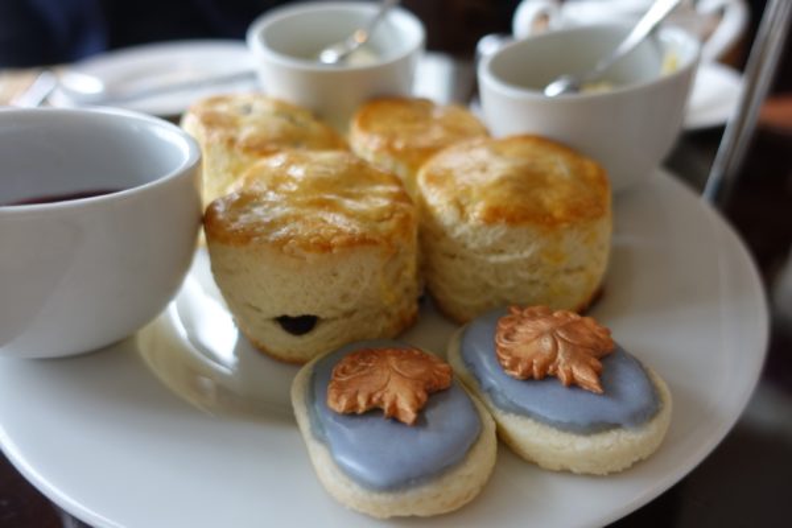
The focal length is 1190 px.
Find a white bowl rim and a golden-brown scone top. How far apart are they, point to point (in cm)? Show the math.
White bowl rim: pixel (592, 94), depth ~ 39.9 cm
Golden-brown scone top: pixel (313, 203), depth ~ 36.0 cm
Offset in the image plane ~ 9.9 cm
Depth offset = 39.9 - 36.0 = 3.9 cm
Distance = sqrt(offset in the image plane**2 + depth offset**2) = sqrt(9.9**2 + 3.9**2) = 10.6 cm
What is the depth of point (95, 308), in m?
0.343
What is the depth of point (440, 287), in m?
0.379
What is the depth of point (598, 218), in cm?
36.8
